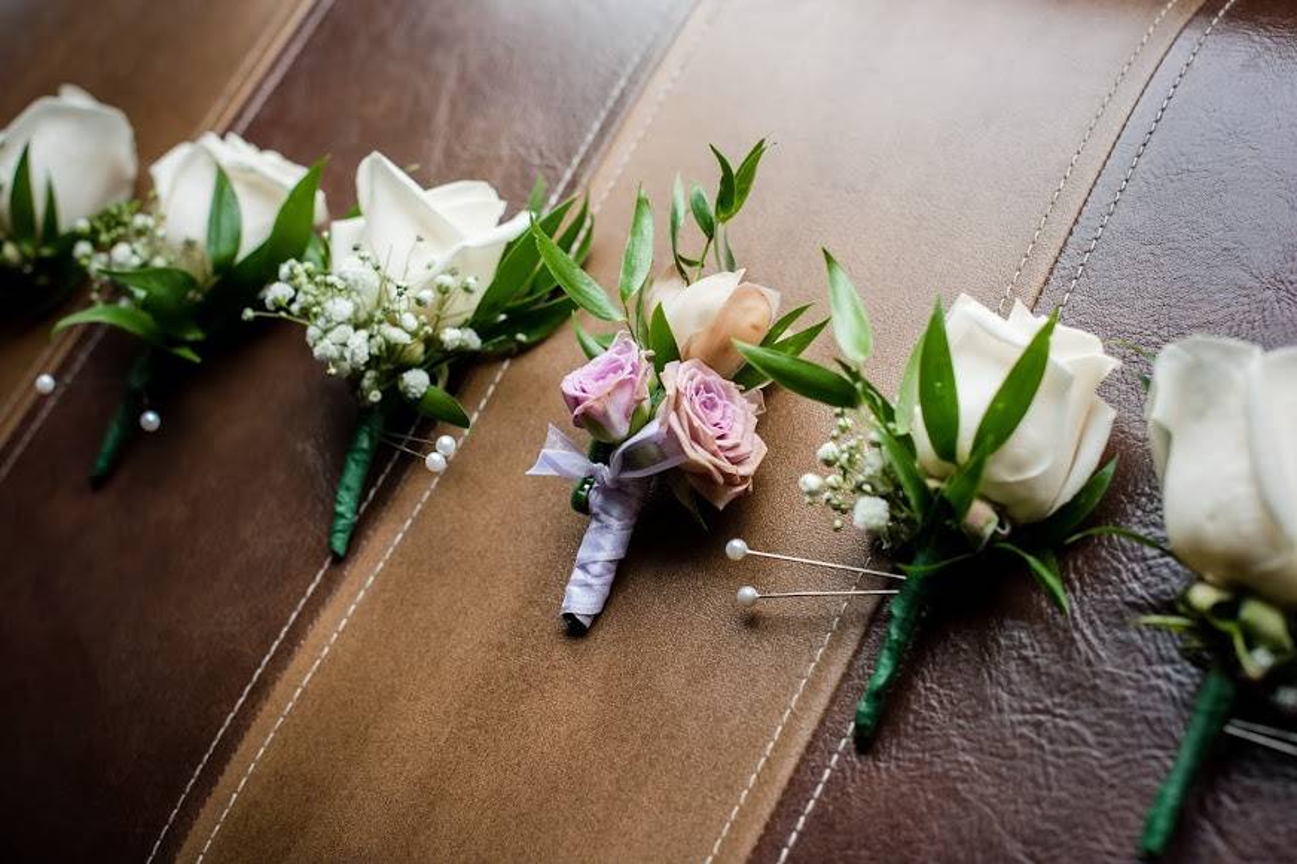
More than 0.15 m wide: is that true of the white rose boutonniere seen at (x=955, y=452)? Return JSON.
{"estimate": false}
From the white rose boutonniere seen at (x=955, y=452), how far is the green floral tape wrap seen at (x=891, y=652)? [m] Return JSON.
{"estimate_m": 0.042}
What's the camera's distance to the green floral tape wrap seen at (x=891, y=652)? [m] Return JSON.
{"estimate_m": 0.336}
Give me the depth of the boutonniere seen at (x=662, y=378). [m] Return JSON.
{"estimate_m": 0.358}
